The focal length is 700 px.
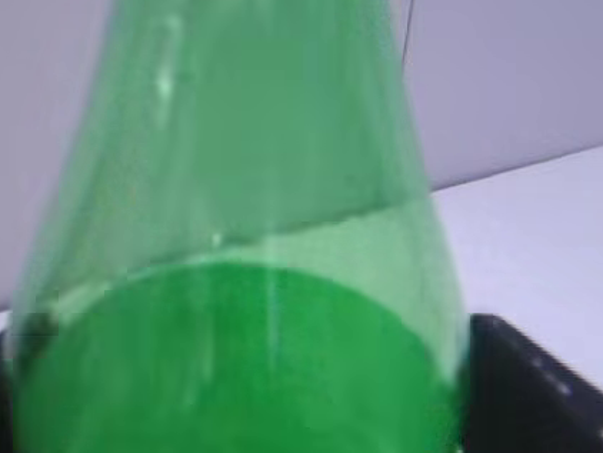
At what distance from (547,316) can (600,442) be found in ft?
1.061

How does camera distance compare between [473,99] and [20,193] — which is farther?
[473,99]

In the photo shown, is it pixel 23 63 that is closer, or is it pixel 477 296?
pixel 23 63

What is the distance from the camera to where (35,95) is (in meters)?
0.340

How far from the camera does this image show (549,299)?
40.8cm

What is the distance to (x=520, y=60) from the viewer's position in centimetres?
53.0

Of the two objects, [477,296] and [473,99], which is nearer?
[477,296]

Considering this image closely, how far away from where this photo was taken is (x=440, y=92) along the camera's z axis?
0.501 m

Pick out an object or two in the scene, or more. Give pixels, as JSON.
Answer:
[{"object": "bottle", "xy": [242, 215]}]

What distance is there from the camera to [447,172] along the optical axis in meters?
0.544

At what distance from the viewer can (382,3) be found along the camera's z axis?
43.9 centimetres

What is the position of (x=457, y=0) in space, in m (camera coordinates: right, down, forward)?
(0.103, -0.150, 0.468)

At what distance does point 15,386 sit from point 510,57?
490mm

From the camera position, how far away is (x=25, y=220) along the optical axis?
0.365m

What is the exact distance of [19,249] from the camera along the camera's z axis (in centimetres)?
37.0

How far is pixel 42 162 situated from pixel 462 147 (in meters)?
0.317

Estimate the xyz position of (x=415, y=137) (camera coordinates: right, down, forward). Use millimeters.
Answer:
(79, -62, 497)
